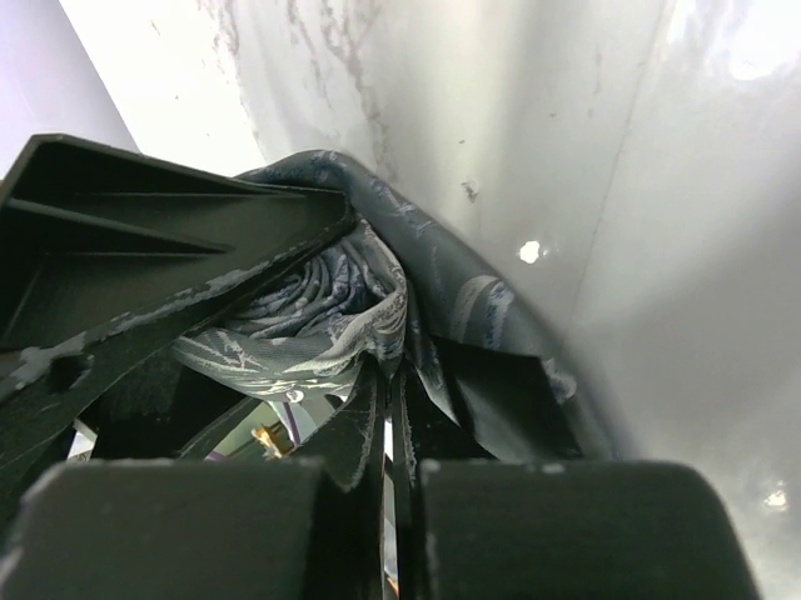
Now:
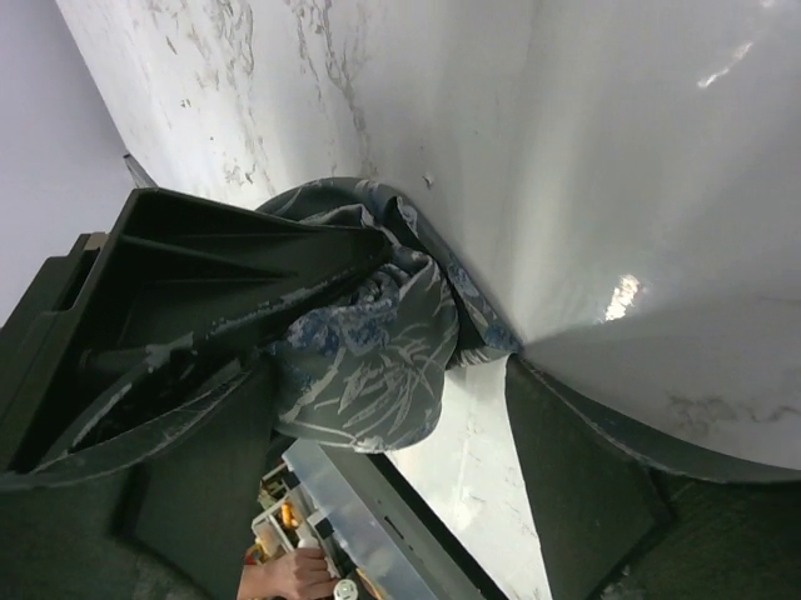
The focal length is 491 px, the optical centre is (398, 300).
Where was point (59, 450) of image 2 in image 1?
moved
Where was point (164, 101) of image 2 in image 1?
[159, 93]
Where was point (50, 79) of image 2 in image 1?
[55, 75]
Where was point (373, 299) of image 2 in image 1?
moved
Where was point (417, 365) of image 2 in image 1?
moved
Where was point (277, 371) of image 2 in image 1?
moved
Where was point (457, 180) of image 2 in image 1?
[514, 190]
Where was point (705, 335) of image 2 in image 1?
out of view
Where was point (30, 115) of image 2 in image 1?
[36, 114]
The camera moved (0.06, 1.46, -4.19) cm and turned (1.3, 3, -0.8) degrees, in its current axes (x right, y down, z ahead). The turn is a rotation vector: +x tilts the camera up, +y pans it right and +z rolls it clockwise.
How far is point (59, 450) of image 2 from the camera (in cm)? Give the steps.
In image 1: it moved, so can't triangulate
Depth by eye ≈ 9.9 cm
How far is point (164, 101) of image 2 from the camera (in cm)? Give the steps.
In image 1: (159, 93)
Lens distortion: small
Corrected for the turn = (159, 93) rotated by (-1.3, -3, 0.8) degrees = (132, 97)
Shift in x = 132 − 164 = -32 px
Pixels from centre = 132 − 398 = -266 px
Depth = (focal length × move right − pixels from centre × move ahead) ÷ shift = (491 × 0.06 − (-266) × (-4.19)) ÷ (-32) = (29.46 − 1114.54) ÷ (-32) = -1085.08 ÷ (-32) = 33.9 cm
